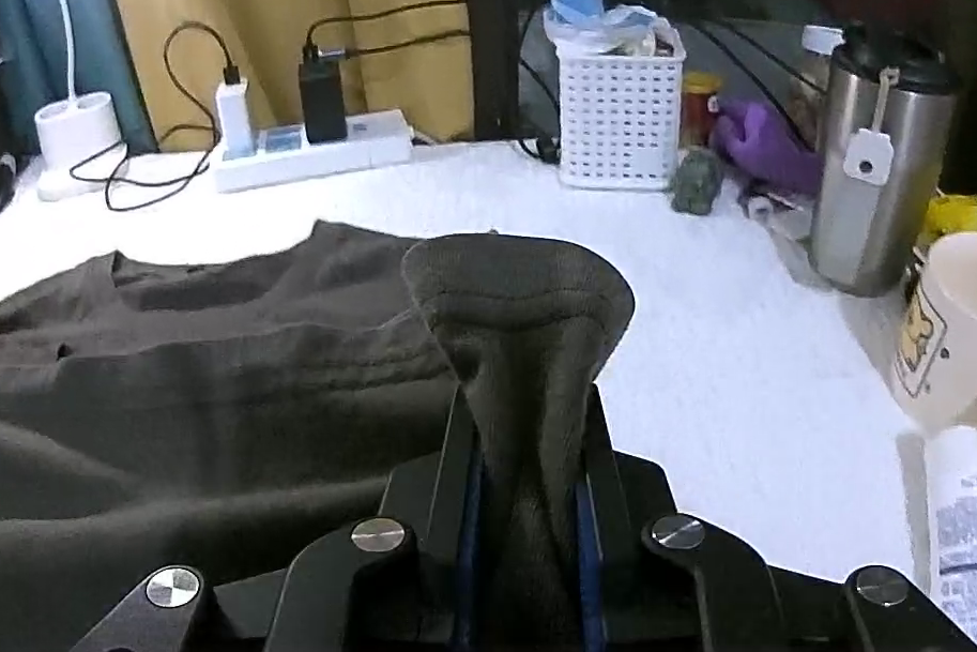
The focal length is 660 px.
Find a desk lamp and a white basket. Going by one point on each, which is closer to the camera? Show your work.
Desk lamp: pixel (80, 127), depth: about 54.9 cm
White basket: pixel (615, 103), depth: about 49.0 cm
Comparison: 49.0 < 54.9
Answer: white basket
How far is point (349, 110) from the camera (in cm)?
62.3
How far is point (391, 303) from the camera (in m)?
0.41
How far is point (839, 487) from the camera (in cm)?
27.3
